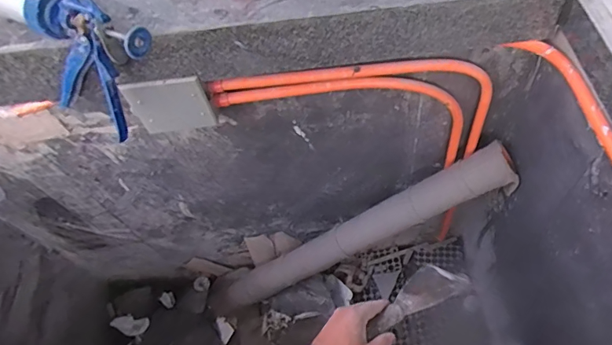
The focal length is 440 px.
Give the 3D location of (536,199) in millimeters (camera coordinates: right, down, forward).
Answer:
(490, 57, 873)

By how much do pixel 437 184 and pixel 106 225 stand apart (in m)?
0.879

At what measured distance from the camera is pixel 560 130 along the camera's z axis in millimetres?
726

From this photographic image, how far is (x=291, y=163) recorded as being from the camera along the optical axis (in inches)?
43.31

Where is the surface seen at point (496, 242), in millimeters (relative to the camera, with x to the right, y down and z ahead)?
(553, 203, 1214)

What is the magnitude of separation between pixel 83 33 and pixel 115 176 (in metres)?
0.488

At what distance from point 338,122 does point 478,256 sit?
0.801 metres

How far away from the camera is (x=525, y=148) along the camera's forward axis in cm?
89.8

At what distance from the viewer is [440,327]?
57.26 inches

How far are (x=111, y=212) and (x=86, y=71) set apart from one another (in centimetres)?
59.5

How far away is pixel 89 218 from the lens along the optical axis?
121.2cm

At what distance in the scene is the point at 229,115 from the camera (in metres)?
0.908

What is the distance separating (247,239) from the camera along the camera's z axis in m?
1.434

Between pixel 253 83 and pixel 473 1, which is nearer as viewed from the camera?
pixel 473 1

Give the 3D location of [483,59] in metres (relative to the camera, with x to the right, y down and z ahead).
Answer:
(0.331, -0.211, 0.771)

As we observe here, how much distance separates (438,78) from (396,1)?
0.803 feet

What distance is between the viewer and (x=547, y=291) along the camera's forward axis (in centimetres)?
90.2

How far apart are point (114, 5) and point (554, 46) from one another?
703 millimetres

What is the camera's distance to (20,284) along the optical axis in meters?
1.215

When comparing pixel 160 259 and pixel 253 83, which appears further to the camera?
pixel 160 259

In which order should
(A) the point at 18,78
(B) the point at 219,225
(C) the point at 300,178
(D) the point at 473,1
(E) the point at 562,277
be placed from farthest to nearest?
1. (B) the point at 219,225
2. (C) the point at 300,178
3. (E) the point at 562,277
4. (A) the point at 18,78
5. (D) the point at 473,1

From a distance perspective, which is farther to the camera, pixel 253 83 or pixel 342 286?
pixel 342 286

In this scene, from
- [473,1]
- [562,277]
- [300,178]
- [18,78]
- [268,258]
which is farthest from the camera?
[268,258]
